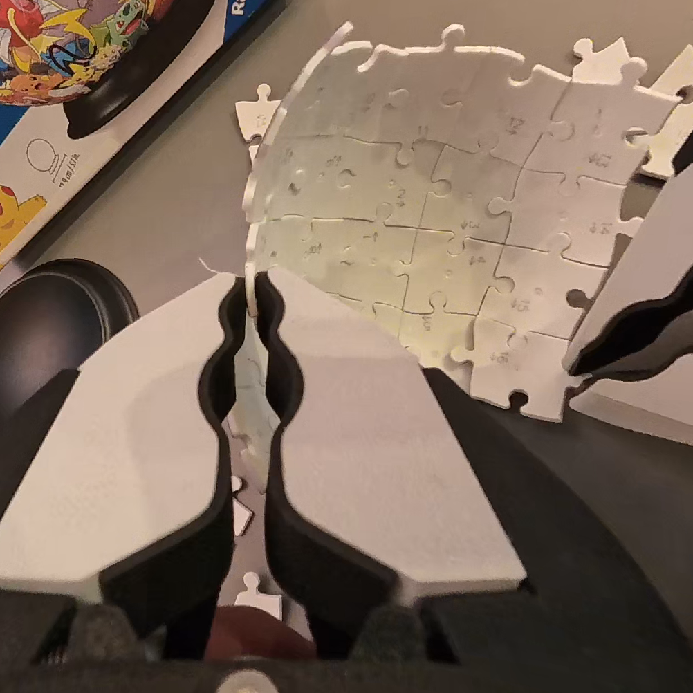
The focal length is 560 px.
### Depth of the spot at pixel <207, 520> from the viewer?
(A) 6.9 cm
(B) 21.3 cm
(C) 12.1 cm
A

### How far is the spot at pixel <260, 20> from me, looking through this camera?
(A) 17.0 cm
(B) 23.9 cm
B

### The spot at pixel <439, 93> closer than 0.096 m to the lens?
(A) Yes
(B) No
B

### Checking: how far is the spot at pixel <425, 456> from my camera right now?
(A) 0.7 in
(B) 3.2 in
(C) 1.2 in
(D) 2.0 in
B

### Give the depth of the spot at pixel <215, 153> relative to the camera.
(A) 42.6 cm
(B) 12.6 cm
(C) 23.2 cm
C

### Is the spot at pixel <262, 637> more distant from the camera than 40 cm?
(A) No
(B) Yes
A

